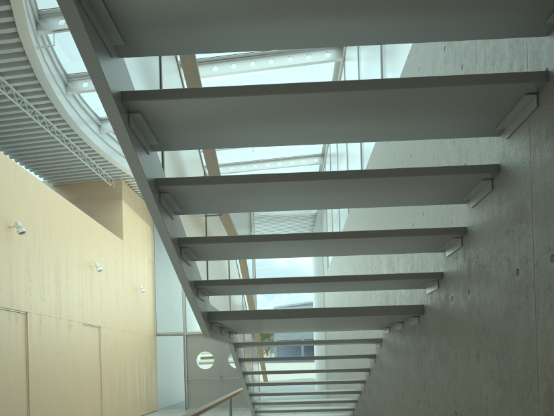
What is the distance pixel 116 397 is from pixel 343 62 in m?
7.76

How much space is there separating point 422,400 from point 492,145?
1.98 meters

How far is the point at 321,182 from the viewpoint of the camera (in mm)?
2660

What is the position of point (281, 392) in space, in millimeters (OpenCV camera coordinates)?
(69, 2501, 7566)

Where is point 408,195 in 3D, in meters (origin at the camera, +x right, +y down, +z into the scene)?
(0.64, -0.05, 2.89)

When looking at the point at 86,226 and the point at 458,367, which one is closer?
the point at 458,367

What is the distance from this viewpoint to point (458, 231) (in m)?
3.05

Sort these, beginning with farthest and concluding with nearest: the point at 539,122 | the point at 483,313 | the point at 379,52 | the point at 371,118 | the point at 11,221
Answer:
the point at 11,221, the point at 379,52, the point at 483,313, the point at 371,118, the point at 539,122

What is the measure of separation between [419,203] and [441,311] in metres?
0.81

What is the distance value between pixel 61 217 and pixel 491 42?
8310mm

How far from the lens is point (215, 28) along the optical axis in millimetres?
2105

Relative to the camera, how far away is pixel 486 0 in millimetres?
2020

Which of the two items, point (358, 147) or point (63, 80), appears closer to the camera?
point (358, 147)

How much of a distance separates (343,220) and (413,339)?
19.8 ft

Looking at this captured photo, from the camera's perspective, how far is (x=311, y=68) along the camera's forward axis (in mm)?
10613

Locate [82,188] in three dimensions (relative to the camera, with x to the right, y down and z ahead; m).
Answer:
(-4.47, -0.41, 13.57)

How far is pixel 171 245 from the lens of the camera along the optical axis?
295 cm

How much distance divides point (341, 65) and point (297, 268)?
6974 mm

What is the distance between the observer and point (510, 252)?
7.97 feet

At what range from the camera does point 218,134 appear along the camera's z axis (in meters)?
2.52

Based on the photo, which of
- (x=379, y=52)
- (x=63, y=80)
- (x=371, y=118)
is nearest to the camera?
(x=371, y=118)

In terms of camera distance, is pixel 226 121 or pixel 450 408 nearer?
pixel 226 121

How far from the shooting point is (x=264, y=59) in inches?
392
